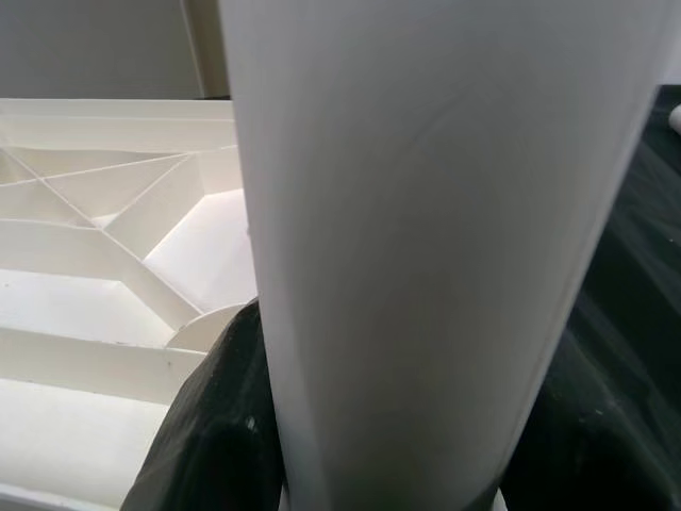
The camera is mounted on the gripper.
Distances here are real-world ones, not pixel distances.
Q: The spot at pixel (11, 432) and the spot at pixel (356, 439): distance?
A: In the real scene, the spot at pixel (11, 432) and the spot at pixel (356, 439) are separated by 146 millimeters, point to point.
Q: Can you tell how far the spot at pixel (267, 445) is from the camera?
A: The distance from the camera to the spot at pixel (267, 445) is 58 millimeters.
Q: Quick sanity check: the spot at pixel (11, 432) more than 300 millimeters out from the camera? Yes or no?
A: No
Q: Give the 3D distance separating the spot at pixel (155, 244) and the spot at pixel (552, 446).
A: The vector from the spot at pixel (155, 244) to the spot at pixel (552, 446) has a length of 209 millimeters.
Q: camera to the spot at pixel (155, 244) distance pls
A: The camera is separated from the spot at pixel (155, 244) by 222 millimeters.
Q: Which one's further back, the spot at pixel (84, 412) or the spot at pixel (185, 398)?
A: Checking the spot at pixel (84, 412) against the spot at pixel (185, 398), the farther from the camera turns out to be the spot at pixel (84, 412).
